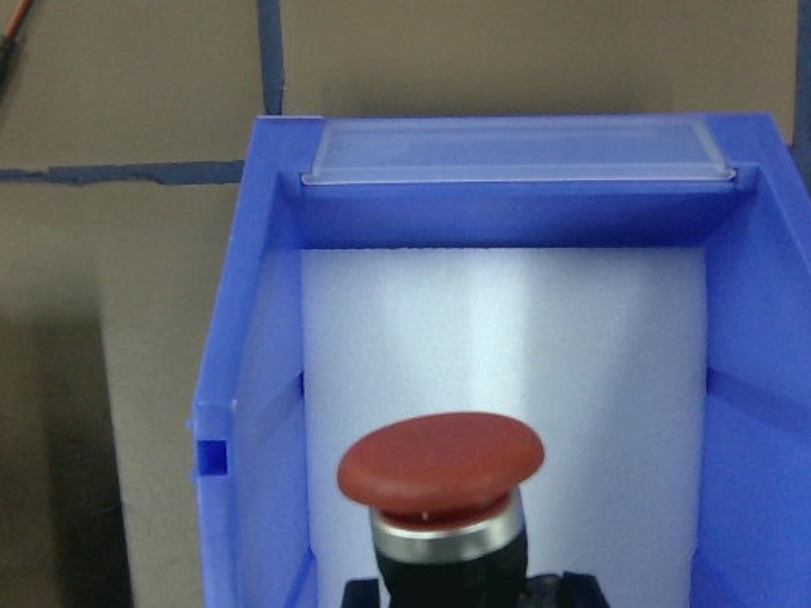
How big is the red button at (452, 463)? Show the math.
True span ~ 4.2 cm
Edges: (338, 481), (542, 450)
Apparent span = sqrt((542 - 338)**2 + (481 - 450)**2) = 206 px
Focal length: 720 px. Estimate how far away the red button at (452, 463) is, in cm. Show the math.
Distance = focal length * true span / apparent span = 720 * 4.2 / 206 = 14.7 cm
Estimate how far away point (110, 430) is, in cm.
34.6
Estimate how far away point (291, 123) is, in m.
0.275
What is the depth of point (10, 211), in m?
0.331
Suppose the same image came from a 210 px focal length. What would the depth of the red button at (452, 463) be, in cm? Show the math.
Distance = focal length * true span / apparent span = 210 * 4.2 / 206 = 4.3 cm
